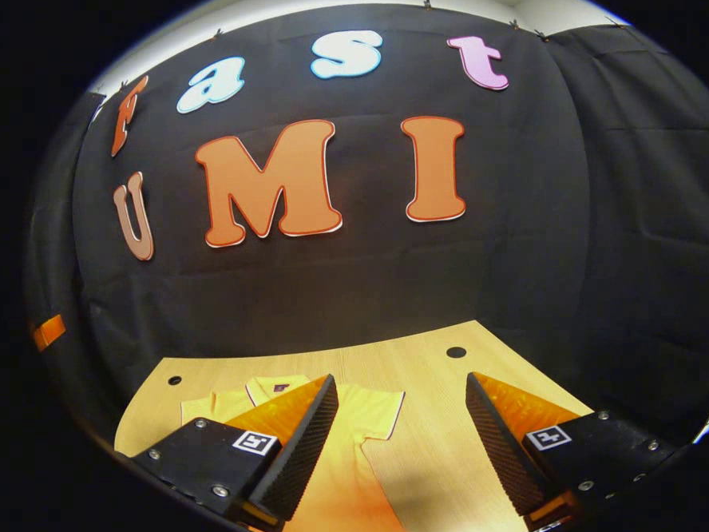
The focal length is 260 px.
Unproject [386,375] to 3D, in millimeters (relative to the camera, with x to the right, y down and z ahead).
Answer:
(69, 294, 556)

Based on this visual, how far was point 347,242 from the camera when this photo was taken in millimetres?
624

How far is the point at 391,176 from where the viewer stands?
57.3cm

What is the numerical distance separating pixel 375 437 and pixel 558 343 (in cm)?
71.0

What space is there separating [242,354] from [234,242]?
400mm

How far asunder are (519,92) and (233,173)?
844 millimetres

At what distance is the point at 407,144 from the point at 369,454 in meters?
0.741

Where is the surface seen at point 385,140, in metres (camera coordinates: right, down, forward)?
(0.063, -0.338, 0.542)

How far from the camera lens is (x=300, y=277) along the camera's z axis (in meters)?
0.650

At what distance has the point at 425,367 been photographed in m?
0.551

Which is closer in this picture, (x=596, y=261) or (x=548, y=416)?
(x=548, y=416)

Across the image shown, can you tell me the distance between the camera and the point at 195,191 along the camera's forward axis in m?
0.563

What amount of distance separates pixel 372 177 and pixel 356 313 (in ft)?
1.322

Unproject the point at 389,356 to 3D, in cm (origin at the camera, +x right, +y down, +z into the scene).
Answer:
(8.5, 27.2, 63.3)

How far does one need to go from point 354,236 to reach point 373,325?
0.290 meters

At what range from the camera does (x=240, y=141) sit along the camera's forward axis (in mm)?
526

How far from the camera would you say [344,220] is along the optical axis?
60.6 cm

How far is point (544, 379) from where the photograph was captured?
14.95 inches

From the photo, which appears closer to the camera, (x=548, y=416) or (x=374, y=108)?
(x=548, y=416)

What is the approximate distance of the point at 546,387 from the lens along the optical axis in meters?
0.356
